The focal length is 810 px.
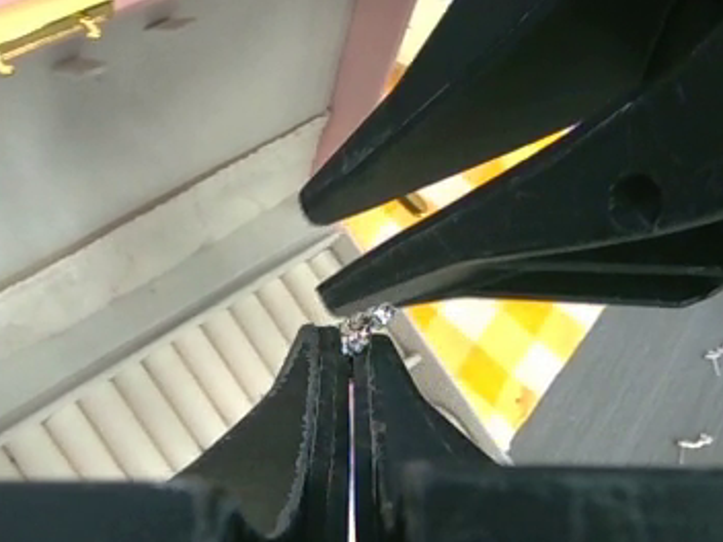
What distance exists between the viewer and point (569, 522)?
3.4cm

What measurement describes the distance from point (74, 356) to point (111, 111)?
11.4cm

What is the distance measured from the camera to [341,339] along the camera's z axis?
0.134m

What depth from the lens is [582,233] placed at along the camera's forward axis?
122 millimetres

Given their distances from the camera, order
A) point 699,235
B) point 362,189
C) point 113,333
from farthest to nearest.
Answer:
point 113,333 > point 362,189 > point 699,235

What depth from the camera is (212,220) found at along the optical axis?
0.304 m

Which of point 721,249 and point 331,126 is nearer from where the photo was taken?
point 721,249

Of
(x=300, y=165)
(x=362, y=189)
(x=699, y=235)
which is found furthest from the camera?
(x=300, y=165)

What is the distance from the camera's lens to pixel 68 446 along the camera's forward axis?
29.5cm

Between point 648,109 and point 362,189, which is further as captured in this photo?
point 362,189

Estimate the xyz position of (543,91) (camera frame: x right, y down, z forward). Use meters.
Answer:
(0.035, -0.034, 0.152)

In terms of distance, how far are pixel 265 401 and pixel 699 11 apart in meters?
0.093

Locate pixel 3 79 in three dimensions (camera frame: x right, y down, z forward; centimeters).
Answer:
(-7.8, -4.2, 17.4)

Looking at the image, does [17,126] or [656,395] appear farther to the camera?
[656,395]

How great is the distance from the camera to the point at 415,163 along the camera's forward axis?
0.542ft

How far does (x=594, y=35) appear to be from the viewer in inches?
5.44

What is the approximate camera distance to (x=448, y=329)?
429 millimetres

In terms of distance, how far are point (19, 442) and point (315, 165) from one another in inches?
6.02

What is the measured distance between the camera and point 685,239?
0.145 metres

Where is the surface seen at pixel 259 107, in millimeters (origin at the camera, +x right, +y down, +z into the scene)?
(-34, -54, 268)

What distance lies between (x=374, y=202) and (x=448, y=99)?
0.131ft

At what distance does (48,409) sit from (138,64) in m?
0.145

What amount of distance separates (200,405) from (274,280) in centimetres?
6.0
